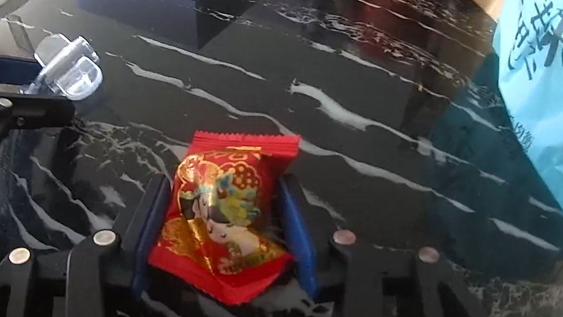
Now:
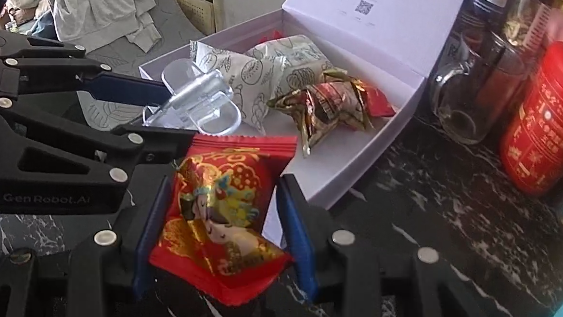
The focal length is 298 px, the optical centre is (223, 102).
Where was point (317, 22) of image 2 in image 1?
out of view
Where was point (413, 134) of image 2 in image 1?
out of view
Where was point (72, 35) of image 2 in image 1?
out of view
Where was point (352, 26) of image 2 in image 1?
out of view
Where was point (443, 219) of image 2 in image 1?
out of view
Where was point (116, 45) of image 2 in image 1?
out of view
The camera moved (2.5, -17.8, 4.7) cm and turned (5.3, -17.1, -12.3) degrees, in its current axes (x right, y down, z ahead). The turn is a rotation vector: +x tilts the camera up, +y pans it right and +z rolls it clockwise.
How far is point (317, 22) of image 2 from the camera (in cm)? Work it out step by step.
Same point in image 1: out of view, so can't triangulate
Estimated depth ≈ 35.9 cm
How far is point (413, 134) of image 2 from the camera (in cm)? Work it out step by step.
Same point in image 1: out of view, so can't triangulate
Estimated depth ≈ 27.8 cm
